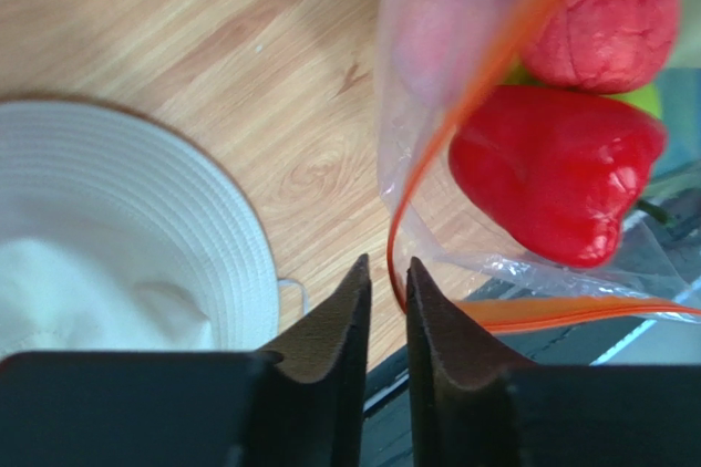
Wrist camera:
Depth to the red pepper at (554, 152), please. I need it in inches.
About 7.5 in.
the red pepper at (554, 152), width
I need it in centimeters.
About 8.3 cm.
